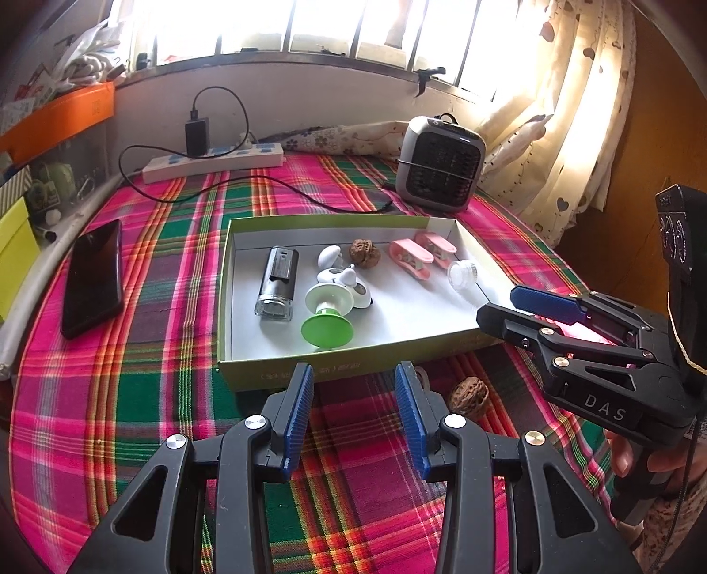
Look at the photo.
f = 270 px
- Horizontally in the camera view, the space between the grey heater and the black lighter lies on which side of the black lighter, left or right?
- Right
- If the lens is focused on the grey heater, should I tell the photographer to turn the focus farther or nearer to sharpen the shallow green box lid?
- Nearer
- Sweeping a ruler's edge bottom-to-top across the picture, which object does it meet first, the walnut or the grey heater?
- The walnut
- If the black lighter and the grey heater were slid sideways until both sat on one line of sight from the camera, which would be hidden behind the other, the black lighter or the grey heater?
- The grey heater
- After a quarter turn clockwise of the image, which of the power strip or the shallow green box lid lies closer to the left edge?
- The shallow green box lid
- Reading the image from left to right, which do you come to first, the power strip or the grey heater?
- The power strip
